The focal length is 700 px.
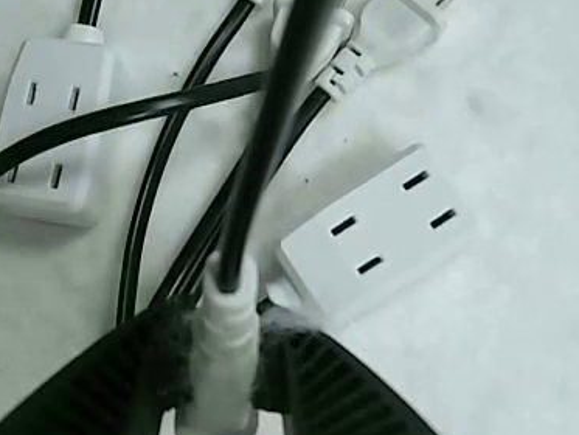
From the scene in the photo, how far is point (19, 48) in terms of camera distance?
0.211 meters

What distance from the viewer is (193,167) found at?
0.202 m

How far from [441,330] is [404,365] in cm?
1.4

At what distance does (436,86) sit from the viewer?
8.26 inches

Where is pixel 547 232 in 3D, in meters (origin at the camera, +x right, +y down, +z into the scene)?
(0.070, 0.004, 0.199)

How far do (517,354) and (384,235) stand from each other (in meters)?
0.049

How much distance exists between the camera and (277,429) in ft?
0.607

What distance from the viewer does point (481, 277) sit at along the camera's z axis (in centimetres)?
19.5

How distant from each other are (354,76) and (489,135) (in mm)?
42

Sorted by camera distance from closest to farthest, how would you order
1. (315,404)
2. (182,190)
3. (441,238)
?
(315,404) < (441,238) < (182,190)

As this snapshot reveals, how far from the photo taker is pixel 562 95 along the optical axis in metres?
0.209

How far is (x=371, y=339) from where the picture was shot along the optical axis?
190mm

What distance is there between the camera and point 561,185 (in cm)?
20.2

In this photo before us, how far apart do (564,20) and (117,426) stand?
7.08 inches

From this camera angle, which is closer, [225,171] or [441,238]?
[441,238]

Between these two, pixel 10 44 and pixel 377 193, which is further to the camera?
pixel 10 44

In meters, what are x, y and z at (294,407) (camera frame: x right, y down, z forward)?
(0.001, 0.028, 0.106)

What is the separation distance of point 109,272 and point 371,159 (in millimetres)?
81

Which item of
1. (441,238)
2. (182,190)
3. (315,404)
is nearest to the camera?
(315,404)

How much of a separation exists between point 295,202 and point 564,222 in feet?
0.240

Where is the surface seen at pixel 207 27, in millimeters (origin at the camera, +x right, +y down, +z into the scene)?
(-25, -58, 213)

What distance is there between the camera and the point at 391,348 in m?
0.190
